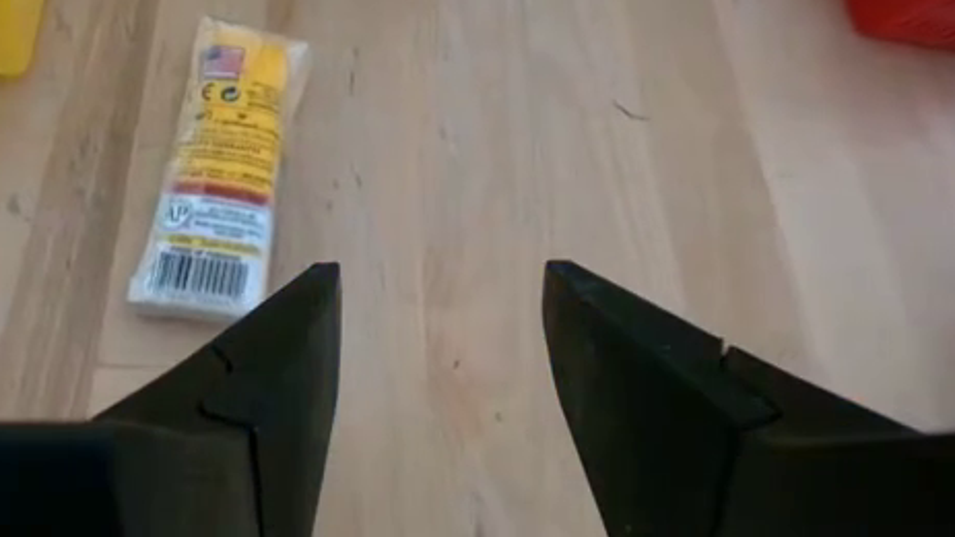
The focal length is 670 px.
> Pulling the yellow packet at 201,275 toward the side edge of the photo it's closest to: left or right? Format: JSON
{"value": "left"}
> With pixel x increasing to the right, is the image centre's x minus the red basket at 935,1's x-coordinate positive or negative? Format: JSON
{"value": "negative"}
